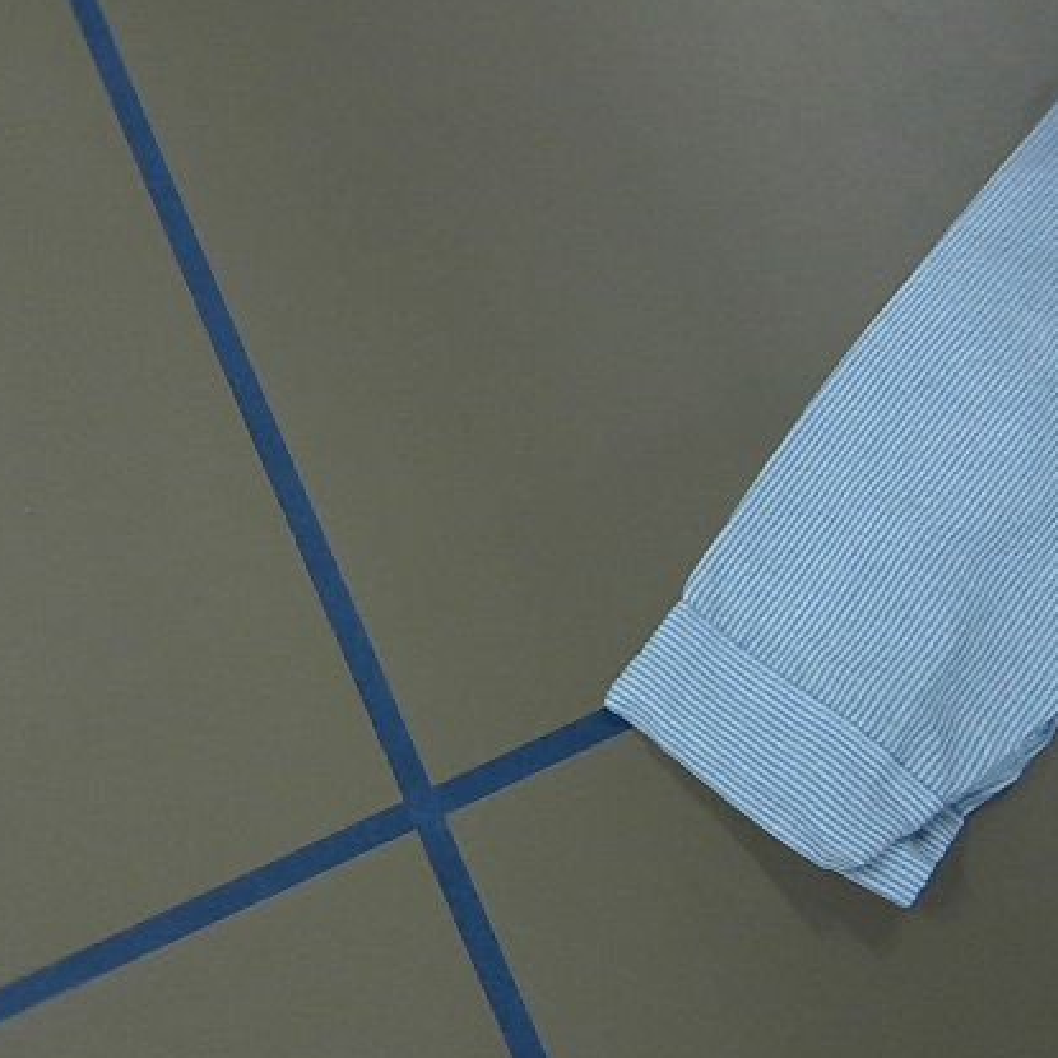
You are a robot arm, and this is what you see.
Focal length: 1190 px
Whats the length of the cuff 0.113 m
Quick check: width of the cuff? 0.044 m
